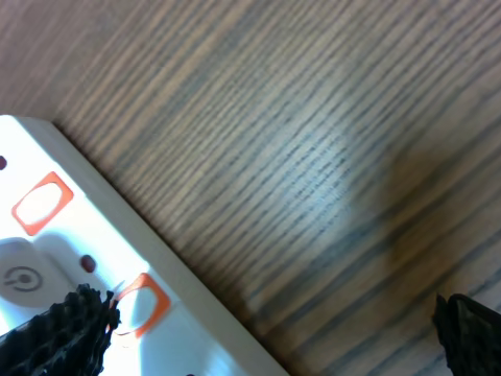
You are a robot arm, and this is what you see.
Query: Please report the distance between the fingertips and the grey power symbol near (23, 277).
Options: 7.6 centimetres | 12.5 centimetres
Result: 7.6 centimetres
